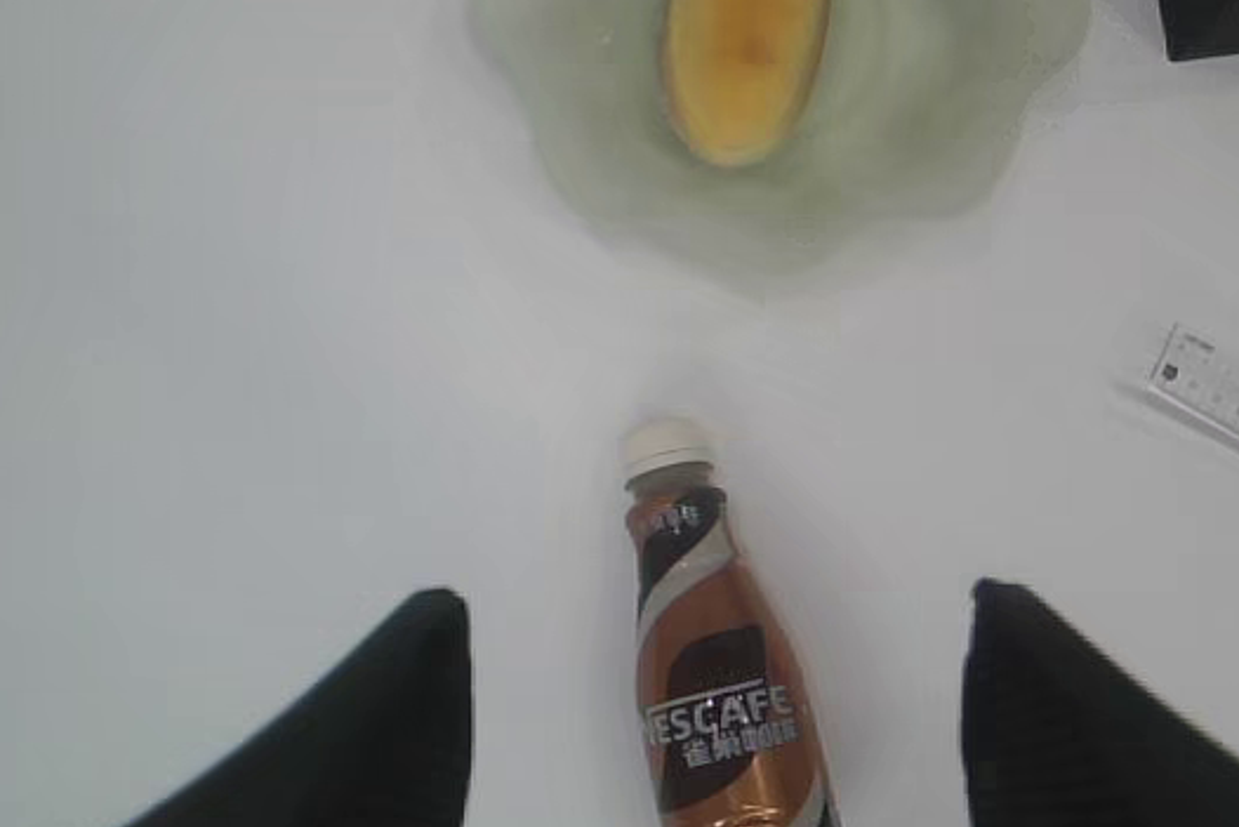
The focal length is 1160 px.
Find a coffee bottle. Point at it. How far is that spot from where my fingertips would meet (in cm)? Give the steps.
Where the fingertips would meet: pixel (718, 669), depth ≈ 12.0 cm
Coffee bottle: pixel (733, 731), depth ≈ 37.0 cm
Ahead = object depth − fingertip depth = 37.0 − 12.0 = 25.0 cm
Right of the fingertips ≈ 1.0 cm
Down from the fingertips ≈ 8.5 cm
Distance = √(ahead² + right² + down²) = √(25.0² + 1.0² + 8.5²) = 26.4 cm
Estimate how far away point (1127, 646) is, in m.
0.431
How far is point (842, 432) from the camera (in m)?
0.443
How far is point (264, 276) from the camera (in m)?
0.452
